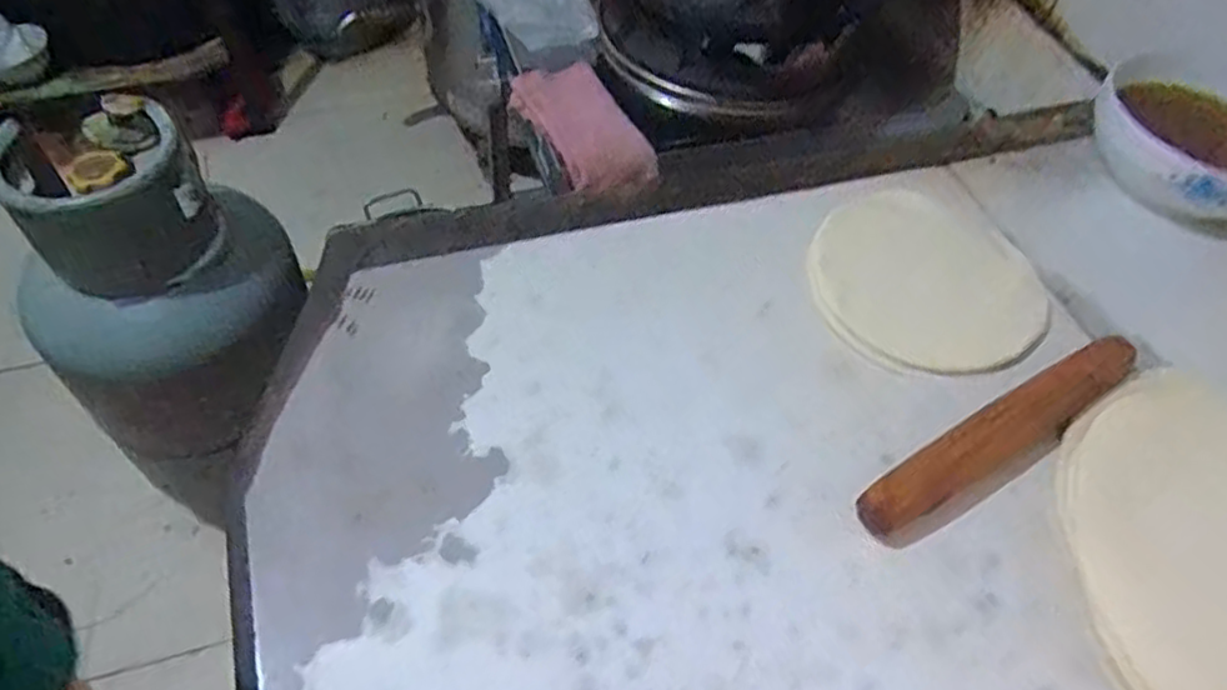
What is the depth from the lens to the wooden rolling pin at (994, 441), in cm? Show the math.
Opposite edges: (867, 532), (1135, 347)
Real size parallel to the image plane ≈ 21.6 cm
Size in the image = sqrt((1135 - 867)^2 + (532 - 347)^2) = 326 px
Focal length ≈ 800 px
Distance = focal length * real size / size in the image = 800 * 21.6 / 326 = 53.0 cm
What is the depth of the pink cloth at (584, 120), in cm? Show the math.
Opposite edges: (537, 70), (627, 190)
Real size parallel to the image plane ≈ 16.6 cm
Size in the image = sqrt((627 - 537)^2 + (190 - 70)^2) = 150 px
Distance = focal length * real size / size in the image = 800 * 16.6 / 150 = 88.5 cm
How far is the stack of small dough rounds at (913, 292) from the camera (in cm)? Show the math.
Opposite edges: (808, 281), (1041, 281)
Real size parallel to the image plane ≈ 17.7 cm
Size in the image = 1041 - 808 = 233 px
Distance = focal length * real size / size in the image = 800 * 17.7 / 233 = 60.8 cm
